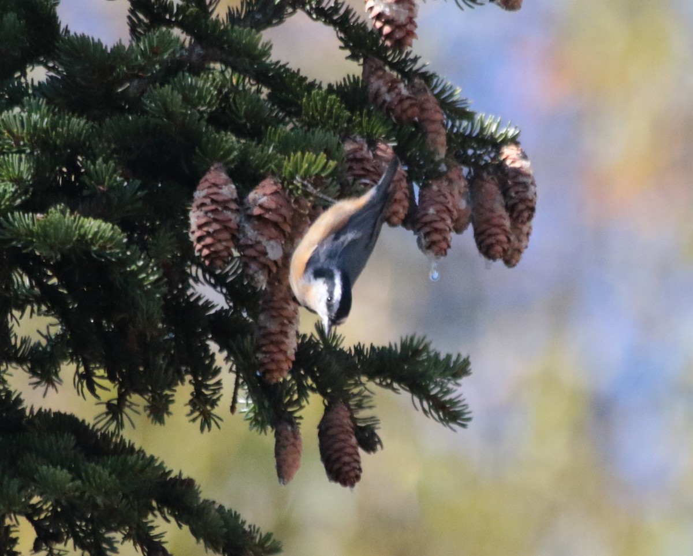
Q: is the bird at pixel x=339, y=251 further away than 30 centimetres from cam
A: Yes.
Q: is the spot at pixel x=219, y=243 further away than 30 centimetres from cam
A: Yes.
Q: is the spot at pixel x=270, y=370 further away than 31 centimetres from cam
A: Yes.
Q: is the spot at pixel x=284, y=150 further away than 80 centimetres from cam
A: No.
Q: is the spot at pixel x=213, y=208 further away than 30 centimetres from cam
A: Yes.
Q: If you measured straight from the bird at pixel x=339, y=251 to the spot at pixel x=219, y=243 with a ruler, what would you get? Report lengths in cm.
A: Roughly 14.2 centimetres.
